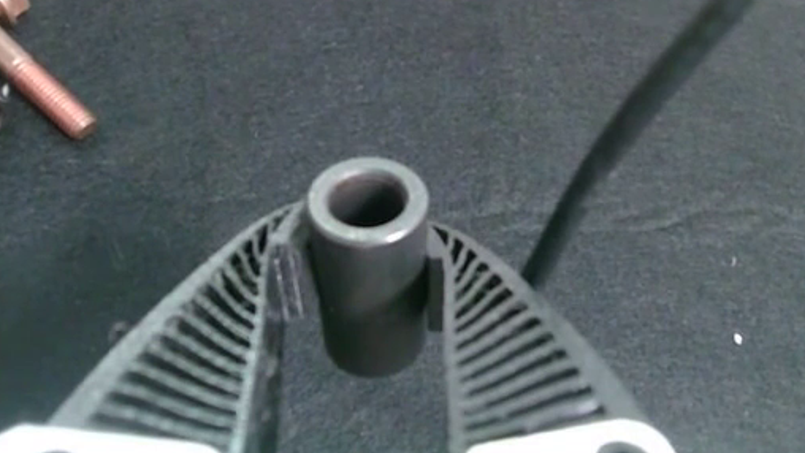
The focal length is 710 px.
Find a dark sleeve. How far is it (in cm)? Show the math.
Pixel: (368, 295)
Opposite edges: (311, 266), (428, 266)
Size in the image = 428 − 311 = 117 px
Physical size ≈ 2.0 cm
Depth = focal length × physical size / size in the image = 710 × 2.0 / 117 = 12.1 cm
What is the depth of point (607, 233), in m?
0.236
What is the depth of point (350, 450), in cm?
18.1
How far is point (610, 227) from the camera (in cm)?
23.8
